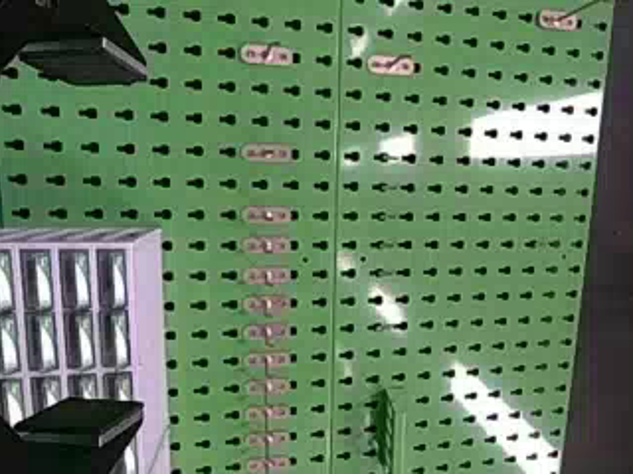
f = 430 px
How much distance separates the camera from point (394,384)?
30.5 inches
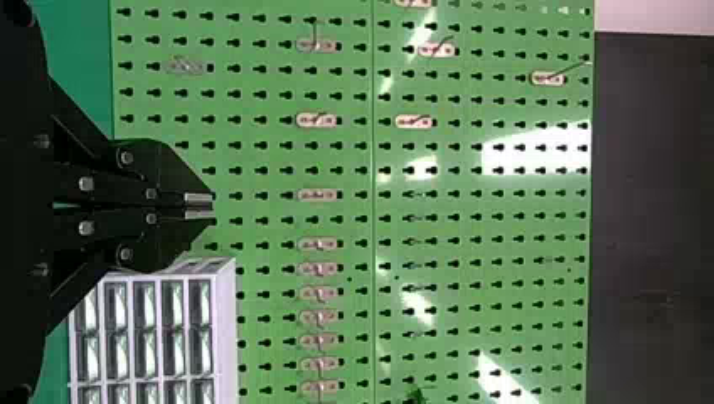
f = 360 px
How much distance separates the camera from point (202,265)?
25.3 inches
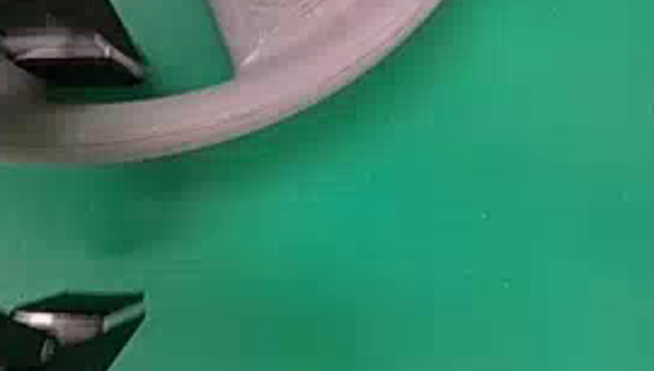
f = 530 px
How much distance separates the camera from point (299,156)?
8.9 inches
